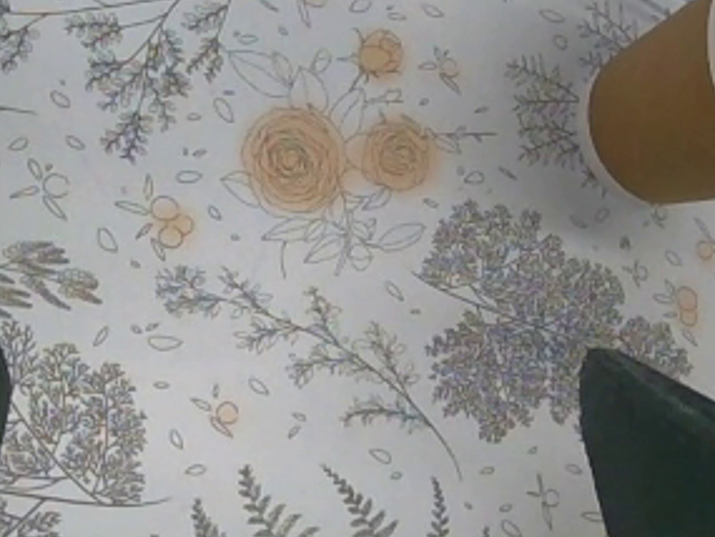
* **the spot at pixel <385, 289> observed depth:** 36.1 cm
* **the spot at pixel <487, 224> observed depth:** 38.3 cm
* **the spot at pixel <397, 513> observed depth:** 35.2 cm
* **the spot at pixel <151, 31> observed depth:** 33.8 cm
* **the spot at pixel <633, 467> observed depth:** 13.1 cm
* **the spot at pixel <277, 470> observed depth:** 33.6 cm
* **real distance the spot at pixel <151, 31> to the spot at pixel <144, 161>:** 4.7 cm
